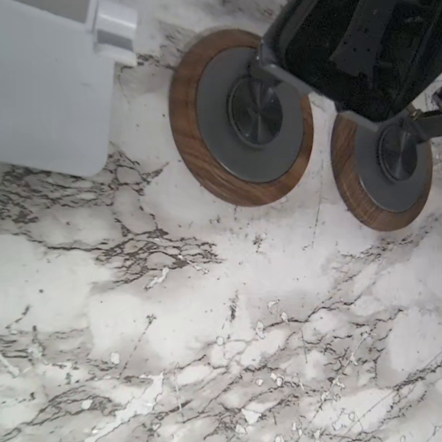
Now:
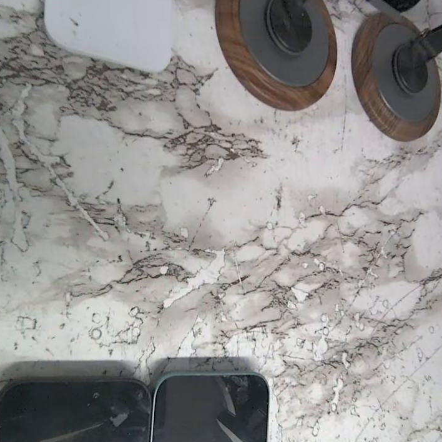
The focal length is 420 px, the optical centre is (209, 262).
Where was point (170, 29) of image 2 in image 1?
[108, 125]
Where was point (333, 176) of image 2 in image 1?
[300, 277]
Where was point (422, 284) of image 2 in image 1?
[396, 389]
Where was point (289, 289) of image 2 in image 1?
[239, 411]
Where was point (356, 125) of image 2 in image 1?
[331, 216]
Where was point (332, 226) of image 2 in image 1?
[295, 335]
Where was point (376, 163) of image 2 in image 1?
[351, 257]
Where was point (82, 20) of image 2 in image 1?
out of view
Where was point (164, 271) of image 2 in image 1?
[87, 405]
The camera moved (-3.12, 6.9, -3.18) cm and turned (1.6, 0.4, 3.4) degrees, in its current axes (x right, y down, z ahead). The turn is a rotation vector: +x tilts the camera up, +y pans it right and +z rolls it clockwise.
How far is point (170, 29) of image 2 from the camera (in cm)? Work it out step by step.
In image 1: (108, 125)
Lens distortion: small, but non-square pixels can throw off triangulation
Depth ≈ 24.3 cm
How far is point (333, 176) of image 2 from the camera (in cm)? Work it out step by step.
In image 1: (300, 277)
Lens distortion: small, but non-square pixels can throw off triangulation
Depth ≈ 29.3 cm
